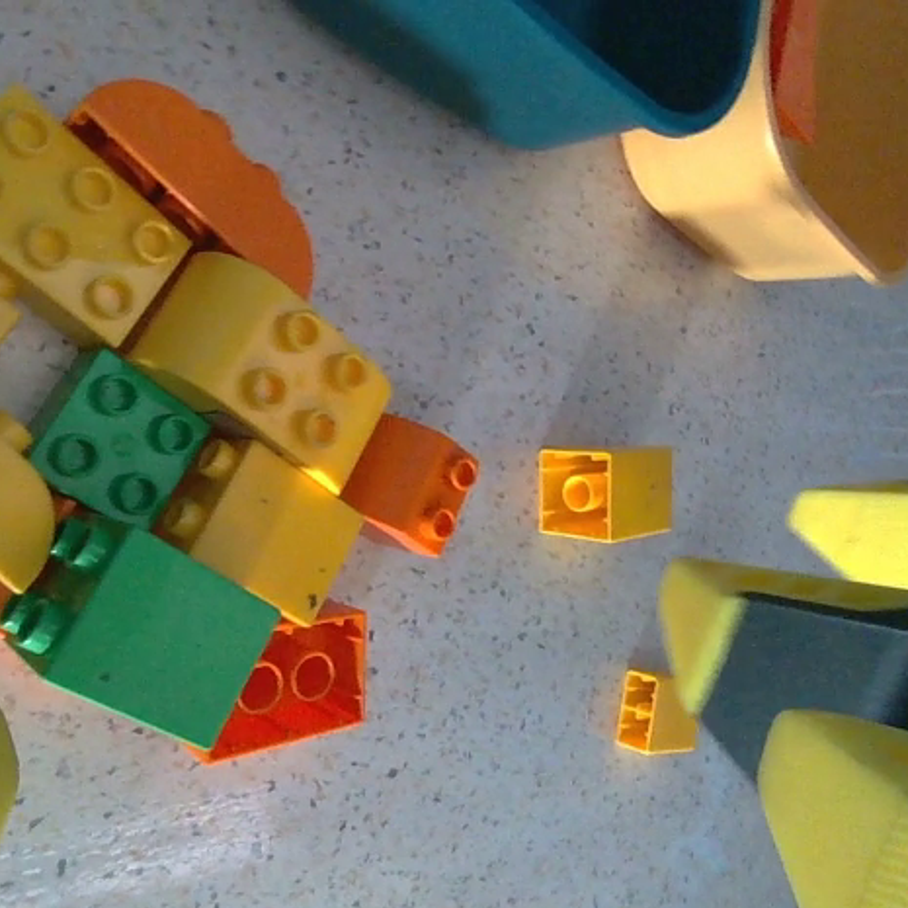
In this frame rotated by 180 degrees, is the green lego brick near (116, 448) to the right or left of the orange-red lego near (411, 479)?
right
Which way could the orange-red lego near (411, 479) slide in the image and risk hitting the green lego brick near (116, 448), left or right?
left
